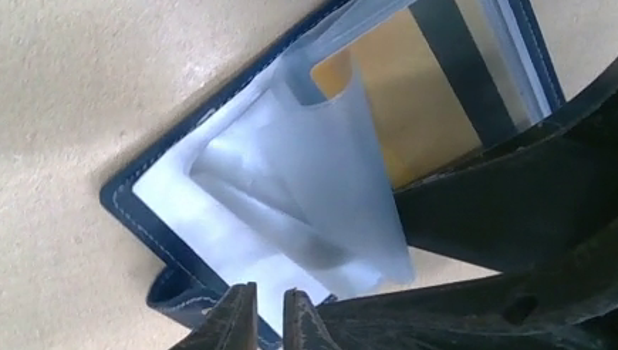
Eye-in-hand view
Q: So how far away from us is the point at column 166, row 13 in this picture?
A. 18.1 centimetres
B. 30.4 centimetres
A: A.
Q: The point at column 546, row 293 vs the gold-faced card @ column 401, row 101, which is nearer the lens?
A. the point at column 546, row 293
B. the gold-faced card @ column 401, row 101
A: A.
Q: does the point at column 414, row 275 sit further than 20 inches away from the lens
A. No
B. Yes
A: A.
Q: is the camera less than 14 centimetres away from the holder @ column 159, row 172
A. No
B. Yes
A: A.
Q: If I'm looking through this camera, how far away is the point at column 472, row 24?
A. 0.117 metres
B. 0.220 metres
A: B.
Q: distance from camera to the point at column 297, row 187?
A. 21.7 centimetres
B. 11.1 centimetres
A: A.
